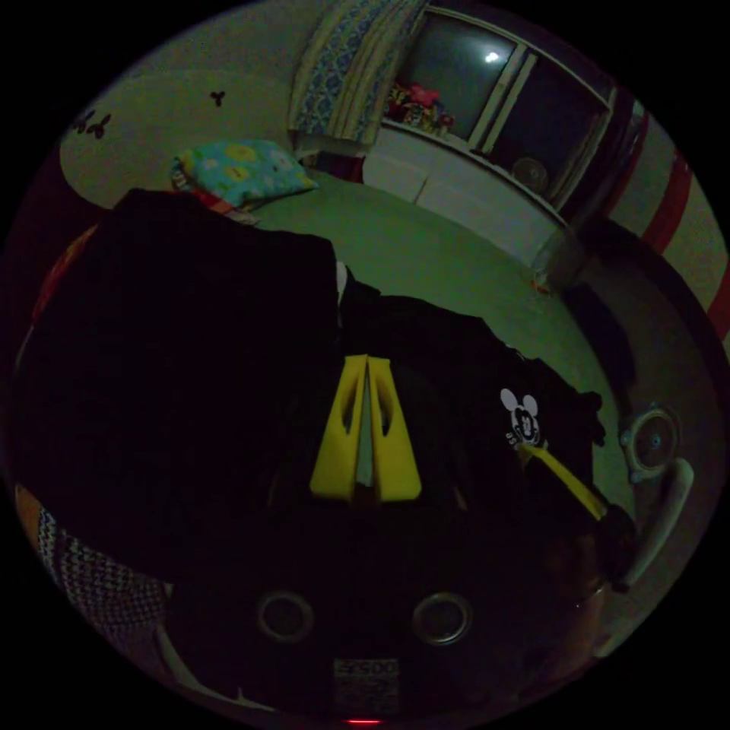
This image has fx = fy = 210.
1. Does the surface at (512, 255) sit beyond the 59 centimeters mark from the camera? Write 1 for yes and 0 for no.
1
2. How far into the scene is the surface at (376, 285), counting from the camera? Round it.
52 centimeters
3. distance from camera to the surface at (332, 309)? Round it.
27 centimeters
4. From where this photo was taken, how far away is the surface at (410, 311)? Round it.
46 centimeters
